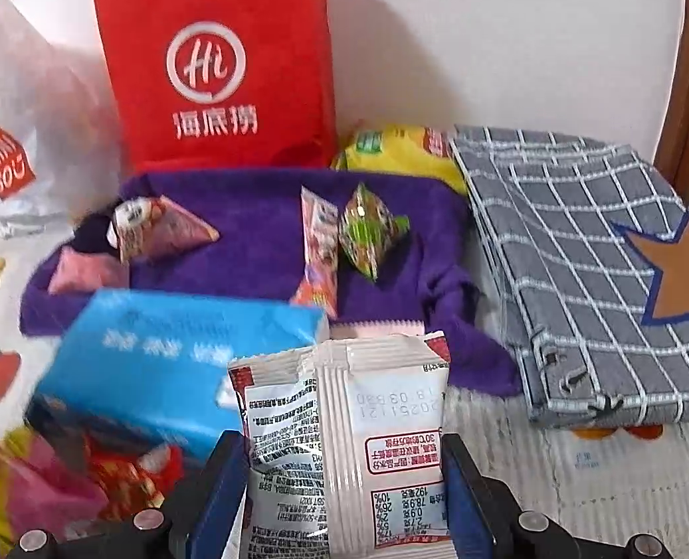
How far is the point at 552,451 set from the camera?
0.20 m

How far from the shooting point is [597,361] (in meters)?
0.21

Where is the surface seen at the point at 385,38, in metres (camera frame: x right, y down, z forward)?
(0.048, -0.286, 0.420)

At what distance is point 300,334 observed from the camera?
197 mm

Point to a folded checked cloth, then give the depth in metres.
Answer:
[606, 276], 0.286 metres

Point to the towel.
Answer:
(260, 230)

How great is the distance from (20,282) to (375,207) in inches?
14.59

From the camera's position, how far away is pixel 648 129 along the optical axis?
432mm

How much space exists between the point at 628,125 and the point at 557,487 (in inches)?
19.77

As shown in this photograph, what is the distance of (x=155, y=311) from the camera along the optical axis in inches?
8.17

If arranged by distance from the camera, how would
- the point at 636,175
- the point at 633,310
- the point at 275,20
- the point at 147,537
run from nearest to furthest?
the point at 147,537 → the point at 633,310 → the point at 275,20 → the point at 636,175

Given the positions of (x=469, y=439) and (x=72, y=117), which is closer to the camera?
(x=469, y=439)

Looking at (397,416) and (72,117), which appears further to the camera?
(72,117)

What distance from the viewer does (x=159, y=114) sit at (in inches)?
14.76

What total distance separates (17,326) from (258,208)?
263 mm

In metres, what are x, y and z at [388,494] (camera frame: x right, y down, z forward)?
(0.012, 0.056, 0.095)

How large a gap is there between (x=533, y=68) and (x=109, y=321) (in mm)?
511

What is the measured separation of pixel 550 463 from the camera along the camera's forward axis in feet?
0.64

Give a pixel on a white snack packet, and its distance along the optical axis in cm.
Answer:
(343, 450), 10.0 cm

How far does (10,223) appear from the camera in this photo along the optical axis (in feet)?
1.33
